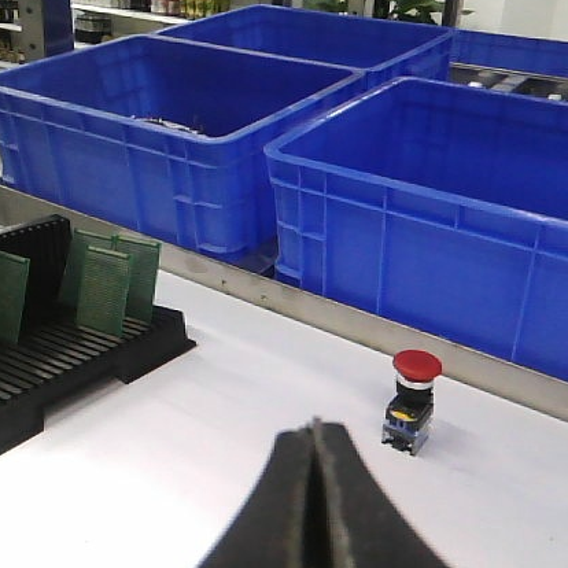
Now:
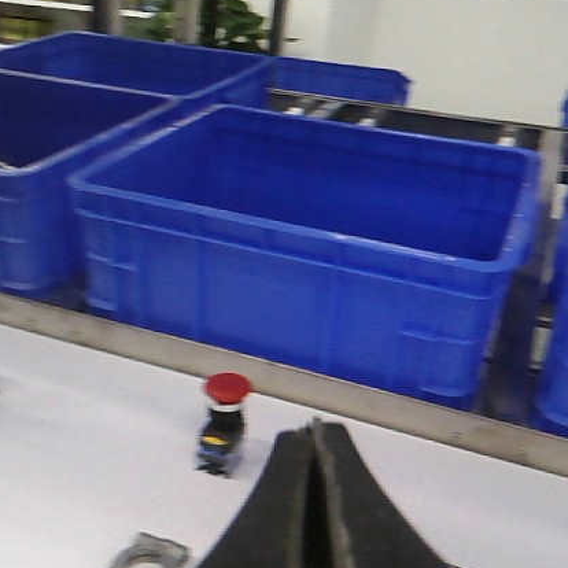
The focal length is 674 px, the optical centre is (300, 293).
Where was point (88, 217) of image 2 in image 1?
[281, 186]
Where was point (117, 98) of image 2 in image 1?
[307, 70]
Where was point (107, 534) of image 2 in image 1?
hidden
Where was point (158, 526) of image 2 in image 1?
hidden
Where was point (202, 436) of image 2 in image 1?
[389, 411]
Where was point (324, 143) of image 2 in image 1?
[519, 119]
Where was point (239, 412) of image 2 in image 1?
[430, 391]
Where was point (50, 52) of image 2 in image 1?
[236, 25]
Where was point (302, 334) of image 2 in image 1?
[492, 317]
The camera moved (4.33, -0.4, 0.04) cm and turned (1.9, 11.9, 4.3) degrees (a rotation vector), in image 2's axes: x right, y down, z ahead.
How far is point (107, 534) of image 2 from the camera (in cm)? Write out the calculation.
Same point in image 1: hidden, so can't triangulate
Estimated depth ≈ 47.5 cm
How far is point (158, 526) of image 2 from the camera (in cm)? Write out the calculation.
Same point in image 1: hidden, so can't triangulate
Estimated depth ≈ 48.6 cm
